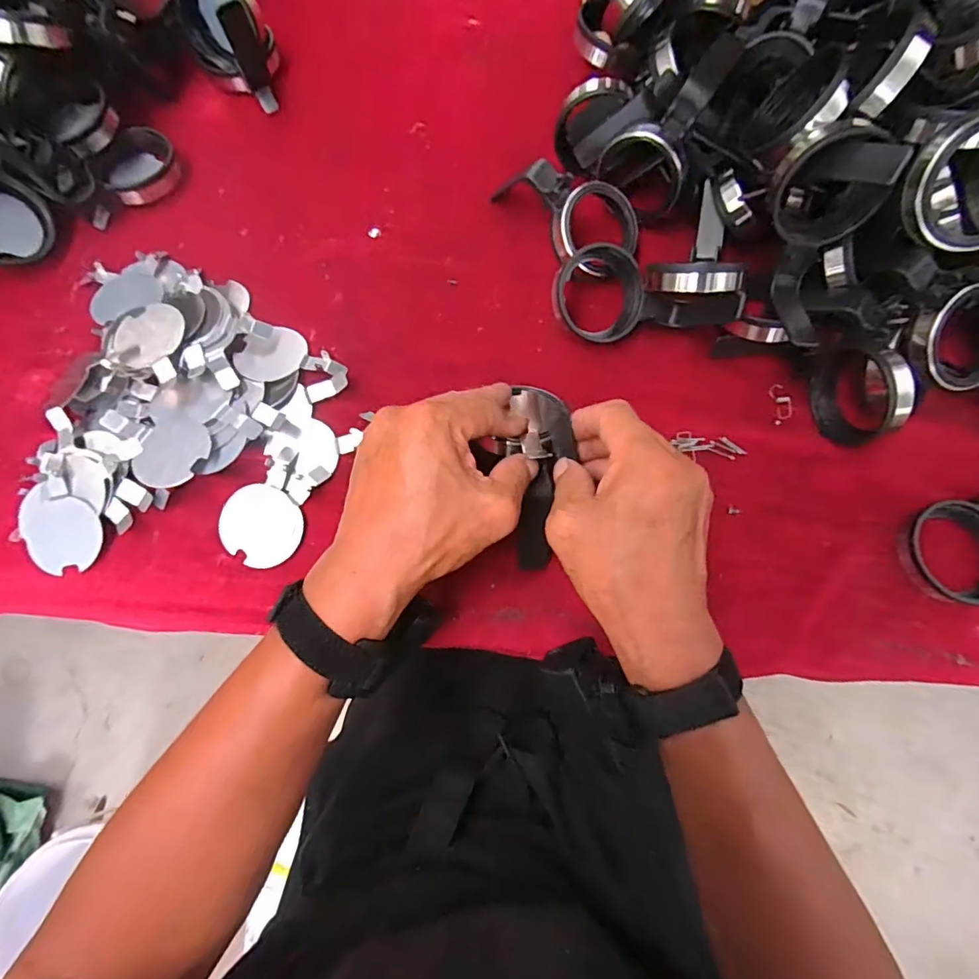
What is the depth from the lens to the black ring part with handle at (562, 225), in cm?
42.0
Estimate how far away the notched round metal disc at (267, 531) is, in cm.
37.5
